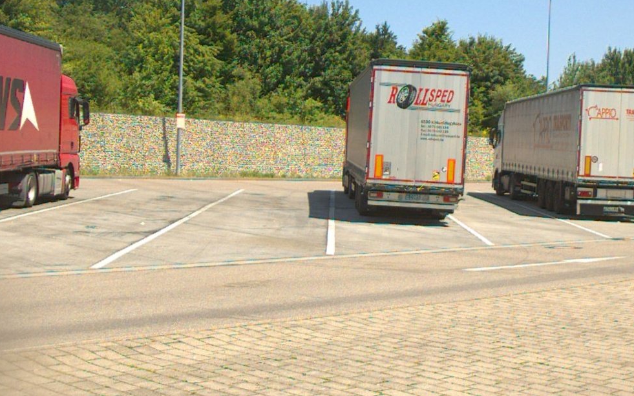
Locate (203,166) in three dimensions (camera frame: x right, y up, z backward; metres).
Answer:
(-5.41, 1.40, -49.76)

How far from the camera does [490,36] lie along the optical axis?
245 feet

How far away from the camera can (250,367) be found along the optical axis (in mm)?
7218

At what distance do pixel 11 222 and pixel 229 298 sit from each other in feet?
37.9

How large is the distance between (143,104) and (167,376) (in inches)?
1744

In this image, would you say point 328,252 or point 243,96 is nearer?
point 328,252

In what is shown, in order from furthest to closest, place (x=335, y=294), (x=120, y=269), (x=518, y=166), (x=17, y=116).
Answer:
(x=518, y=166) → (x=17, y=116) → (x=120, y=269) → (x=335, y=294)

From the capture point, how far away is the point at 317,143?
5531 centimetres

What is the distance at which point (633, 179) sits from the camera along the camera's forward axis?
3180cm

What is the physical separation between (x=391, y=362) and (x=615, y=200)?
25.8 meters

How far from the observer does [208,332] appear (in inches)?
336

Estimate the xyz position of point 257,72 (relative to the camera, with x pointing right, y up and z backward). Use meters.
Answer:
(-3.22, 6.54, -56.71)

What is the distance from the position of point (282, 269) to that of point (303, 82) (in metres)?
43.4

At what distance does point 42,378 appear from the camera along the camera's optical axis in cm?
677

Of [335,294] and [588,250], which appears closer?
[335,294]

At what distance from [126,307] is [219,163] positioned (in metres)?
39.7

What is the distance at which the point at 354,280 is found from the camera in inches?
568

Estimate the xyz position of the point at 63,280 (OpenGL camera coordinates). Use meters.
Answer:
(-3.35, -1.04, -13.96)

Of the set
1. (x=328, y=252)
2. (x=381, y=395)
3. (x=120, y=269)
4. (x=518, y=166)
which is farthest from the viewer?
(x=518, y=166)

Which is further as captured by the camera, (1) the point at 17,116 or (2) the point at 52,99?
(2) the point at 52,99

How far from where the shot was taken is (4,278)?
14399 mm

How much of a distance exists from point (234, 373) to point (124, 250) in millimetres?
11125

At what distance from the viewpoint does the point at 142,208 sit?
28138mm
